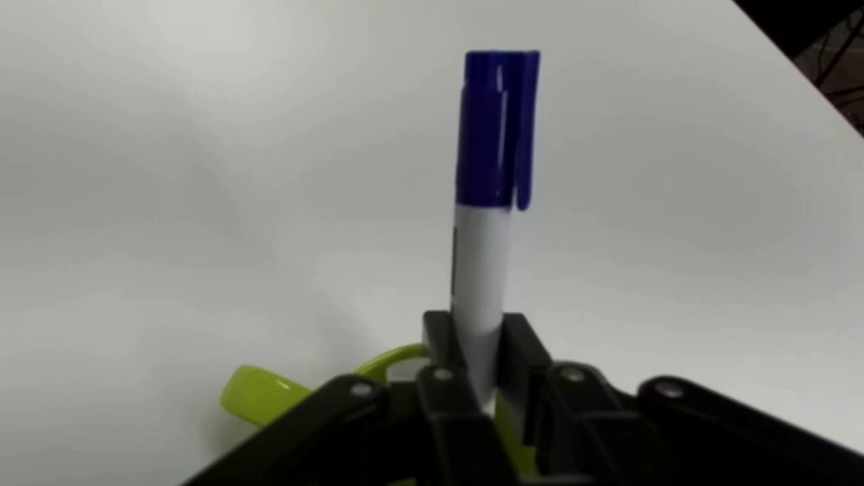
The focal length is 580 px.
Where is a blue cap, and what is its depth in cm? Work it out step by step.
Location: (501, 71)
Endpoints: (492, 206), (502, 51)
Span in the image = √((502 - 492)² + (206 - 51)²) = 155 px
Real span ≈ 3.6 cm
Distance from the camera = focal length · real span / span in the image = 580 · 3.6 / 155 = 13.5 cm
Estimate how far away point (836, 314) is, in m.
0.316
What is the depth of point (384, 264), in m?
0.296
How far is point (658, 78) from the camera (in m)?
0.348
